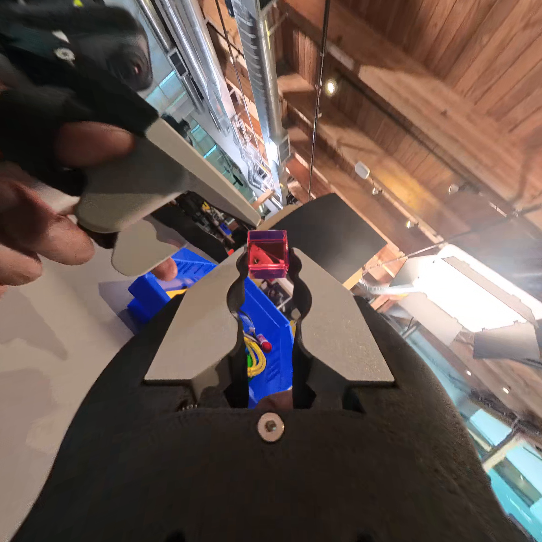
Query: Judging by depth only, is the spot at pixel column 528, row 393 nearer to the viewer than the spot at pixel column 525, row 107? Answer yes or no.
Result: No.
Query: What distance is the spot at pixel column 152, row 124 from the camera at (feet)? Just the number.
Result: 0.3
Query: Is the spot at pixel column 473, row 110 more distant from the camera than 4 feet? Answer yes or no.
Result: Yes.
Query: Guess how far the spot at pixel column 480, row 53 is from the lens. Use feet. Just the number.
Result: 6.1
